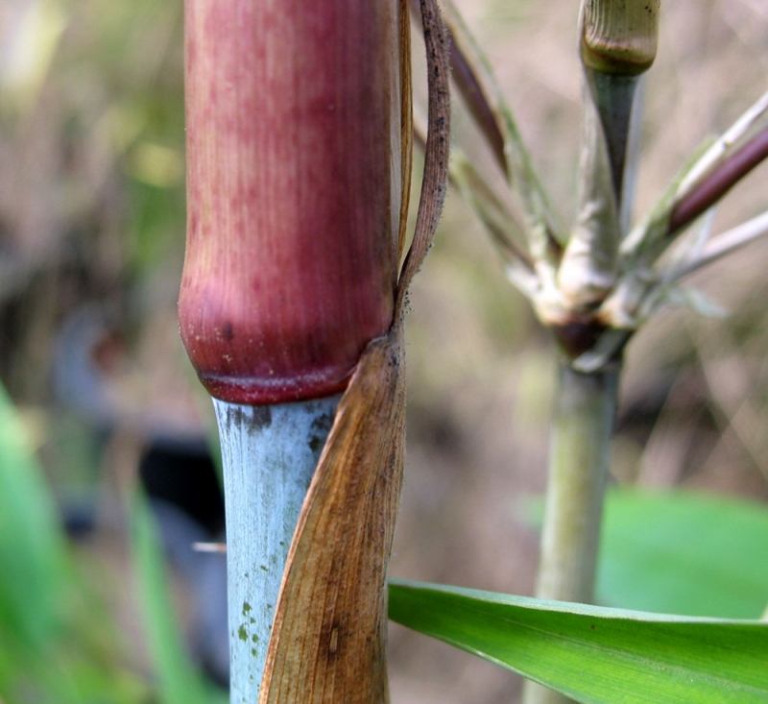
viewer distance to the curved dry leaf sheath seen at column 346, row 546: 0.104 metres
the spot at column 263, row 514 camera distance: 0.106 metres
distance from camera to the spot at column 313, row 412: 0.103 metres
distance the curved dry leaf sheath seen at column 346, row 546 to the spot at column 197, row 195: 0.035 metres
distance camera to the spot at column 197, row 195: 0.099 metres
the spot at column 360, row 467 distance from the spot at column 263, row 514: 0.011 metres
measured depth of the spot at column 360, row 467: 0.102 metres
